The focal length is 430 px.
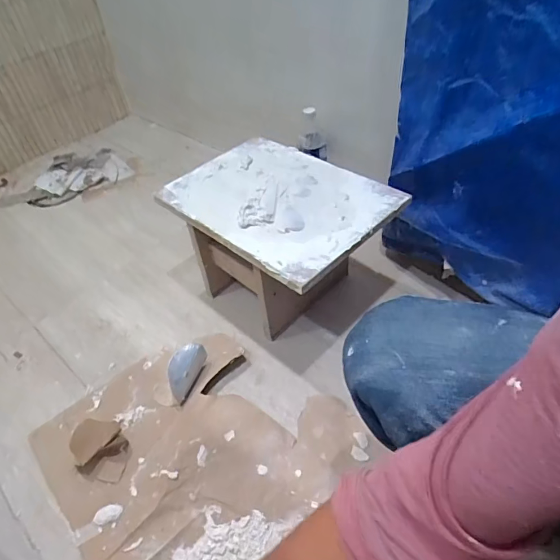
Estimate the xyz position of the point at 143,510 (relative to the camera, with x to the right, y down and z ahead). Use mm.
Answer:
(-209, 353, 655)

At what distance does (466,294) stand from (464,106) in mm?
403

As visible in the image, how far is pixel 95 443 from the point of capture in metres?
0.71

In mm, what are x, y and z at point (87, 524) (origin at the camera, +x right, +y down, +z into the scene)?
(-296, 376, 658)

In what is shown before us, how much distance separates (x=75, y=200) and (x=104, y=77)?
0.58m

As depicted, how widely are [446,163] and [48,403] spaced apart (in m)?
0.85

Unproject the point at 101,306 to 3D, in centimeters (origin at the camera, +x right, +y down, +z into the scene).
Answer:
(-42.1, 6.2, 101.0)

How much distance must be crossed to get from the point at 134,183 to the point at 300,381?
0.96 m

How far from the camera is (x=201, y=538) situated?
62.9 cm

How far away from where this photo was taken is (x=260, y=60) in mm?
955

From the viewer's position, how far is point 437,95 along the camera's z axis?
0.67 metres

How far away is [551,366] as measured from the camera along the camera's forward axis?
24.1cm

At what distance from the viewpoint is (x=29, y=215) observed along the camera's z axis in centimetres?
132.0

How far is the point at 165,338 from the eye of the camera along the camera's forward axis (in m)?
0.92

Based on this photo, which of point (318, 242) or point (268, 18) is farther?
point (268, 18)

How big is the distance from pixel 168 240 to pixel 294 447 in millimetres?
639

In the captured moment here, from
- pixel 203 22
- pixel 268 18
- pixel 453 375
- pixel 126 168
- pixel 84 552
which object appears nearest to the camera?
pixel 453 375

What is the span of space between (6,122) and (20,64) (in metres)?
0.20

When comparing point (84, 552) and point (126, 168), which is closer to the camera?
point (84, 552)

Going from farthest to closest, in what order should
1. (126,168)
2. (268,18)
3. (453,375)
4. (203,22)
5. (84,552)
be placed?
(126,168), (203,22), (268,18), (84,552), (453,375)

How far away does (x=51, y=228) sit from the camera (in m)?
1.27

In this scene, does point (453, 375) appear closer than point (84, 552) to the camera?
Yes

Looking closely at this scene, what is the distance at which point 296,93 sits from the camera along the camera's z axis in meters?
0.98
